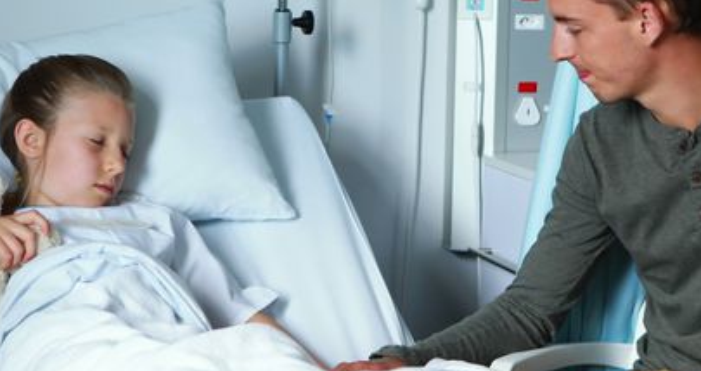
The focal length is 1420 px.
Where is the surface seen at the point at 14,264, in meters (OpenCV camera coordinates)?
(-0.49, 0.11, 2.08)

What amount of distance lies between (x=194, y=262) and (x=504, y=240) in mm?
902

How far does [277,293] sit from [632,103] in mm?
684

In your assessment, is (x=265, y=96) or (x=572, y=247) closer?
(x=572, y=247)

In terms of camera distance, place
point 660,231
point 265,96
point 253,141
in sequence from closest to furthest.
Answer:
point 660,231 → point 253,141 → point 265,96

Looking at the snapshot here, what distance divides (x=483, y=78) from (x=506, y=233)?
0.35 meters

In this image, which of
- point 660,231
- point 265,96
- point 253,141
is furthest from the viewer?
point 265,96

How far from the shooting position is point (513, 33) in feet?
9.97

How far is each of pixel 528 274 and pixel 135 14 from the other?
3.73ft

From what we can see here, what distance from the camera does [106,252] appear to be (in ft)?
6.81

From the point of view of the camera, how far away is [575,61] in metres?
1.98

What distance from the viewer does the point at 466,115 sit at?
10.3ft

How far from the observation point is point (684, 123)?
1940 millimetres

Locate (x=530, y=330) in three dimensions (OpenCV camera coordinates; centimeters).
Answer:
(26, 21, 208)

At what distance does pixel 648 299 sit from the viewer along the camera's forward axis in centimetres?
209

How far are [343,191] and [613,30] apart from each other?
830 mm

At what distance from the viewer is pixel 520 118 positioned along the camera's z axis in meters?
3.08

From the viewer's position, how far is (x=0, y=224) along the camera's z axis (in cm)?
207

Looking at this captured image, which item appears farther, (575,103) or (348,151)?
(348,151)

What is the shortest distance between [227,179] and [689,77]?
86cm

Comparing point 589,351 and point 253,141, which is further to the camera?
point 253,141

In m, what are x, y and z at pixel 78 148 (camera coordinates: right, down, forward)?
(-0.42, -0.06, 2.21)

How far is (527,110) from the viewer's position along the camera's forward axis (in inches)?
121
